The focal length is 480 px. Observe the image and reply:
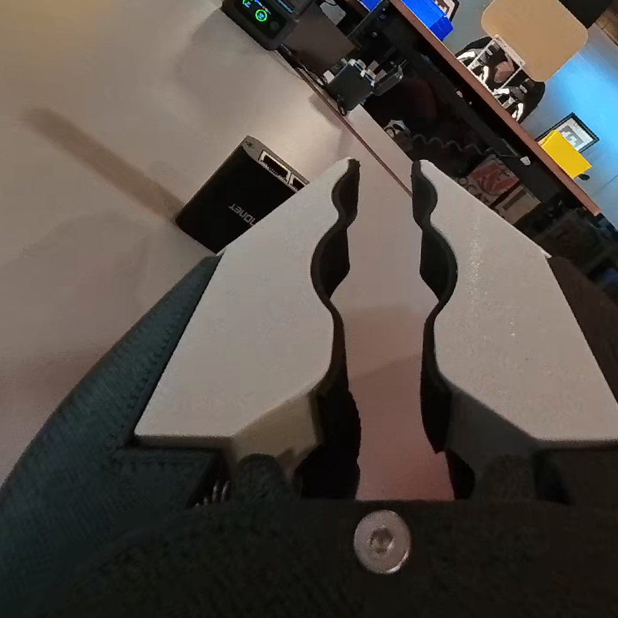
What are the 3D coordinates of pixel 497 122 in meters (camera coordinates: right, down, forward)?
(0.721, -0.709, 1.650)

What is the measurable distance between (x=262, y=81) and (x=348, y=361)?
318 millimetres

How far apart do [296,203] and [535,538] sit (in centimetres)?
8.0

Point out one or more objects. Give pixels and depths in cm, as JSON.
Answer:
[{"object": "black switch", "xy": [241, 201], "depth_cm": 21.8}]

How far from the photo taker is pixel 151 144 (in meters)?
0.257

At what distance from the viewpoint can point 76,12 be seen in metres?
0.286

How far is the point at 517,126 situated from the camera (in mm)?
1541

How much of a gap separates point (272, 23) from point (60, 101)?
37.0 cm

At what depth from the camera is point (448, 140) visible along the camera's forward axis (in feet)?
5.482

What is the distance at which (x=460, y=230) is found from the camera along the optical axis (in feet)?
0.322

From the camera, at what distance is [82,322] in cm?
17.1

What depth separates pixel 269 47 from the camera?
52.8cm

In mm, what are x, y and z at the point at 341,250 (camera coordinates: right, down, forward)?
(8, -13, 105)

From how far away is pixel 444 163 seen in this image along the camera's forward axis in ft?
5.766
